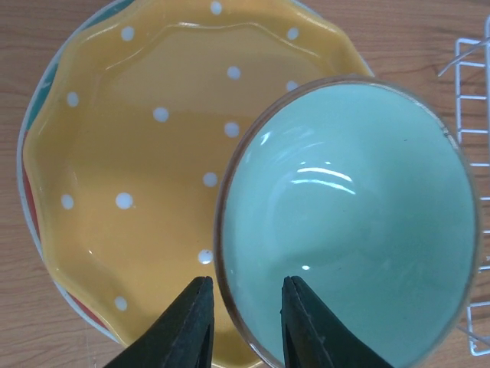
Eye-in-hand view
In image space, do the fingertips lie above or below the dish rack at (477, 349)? In the frame, the fingertips are above the dish rack at (477, 349).
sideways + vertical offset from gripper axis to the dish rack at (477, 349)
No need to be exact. The alignment correction needed for the dish rack at (477, 349) in the gripper's own frame is 22 cm right and 19 cm down.
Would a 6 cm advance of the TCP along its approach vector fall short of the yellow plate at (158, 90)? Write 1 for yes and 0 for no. 1
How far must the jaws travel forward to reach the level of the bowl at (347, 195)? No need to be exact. The along-axis distance from the fingertips to the bowl at (347, 195) works out to 6 cm.
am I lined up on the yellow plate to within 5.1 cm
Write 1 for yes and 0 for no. 0
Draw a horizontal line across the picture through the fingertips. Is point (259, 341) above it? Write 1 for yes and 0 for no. 0.
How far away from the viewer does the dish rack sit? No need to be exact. Looking through the camera, the dish rack is about 28 cm away.
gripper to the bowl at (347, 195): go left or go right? Relative to my fingers, the bowl at (347, 195) is on my right.
